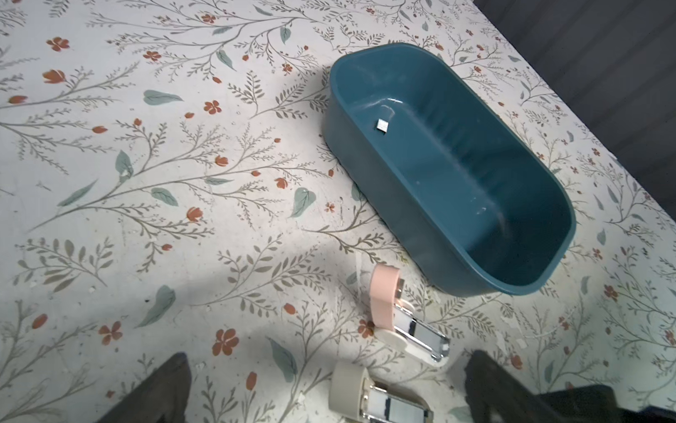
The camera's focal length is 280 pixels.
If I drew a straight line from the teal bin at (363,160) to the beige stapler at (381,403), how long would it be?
17.0 cm.
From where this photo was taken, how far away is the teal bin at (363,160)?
24.7 cm.
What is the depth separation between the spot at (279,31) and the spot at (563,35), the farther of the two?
20.5 cm.
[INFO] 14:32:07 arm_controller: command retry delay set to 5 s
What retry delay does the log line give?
5 s
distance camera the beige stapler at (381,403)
18.6 cm.
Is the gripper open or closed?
The gripper is open.
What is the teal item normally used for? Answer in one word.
Storage
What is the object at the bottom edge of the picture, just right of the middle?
A small cream stapler-like tool with a metal part
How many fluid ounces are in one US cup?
8 fluid ounces
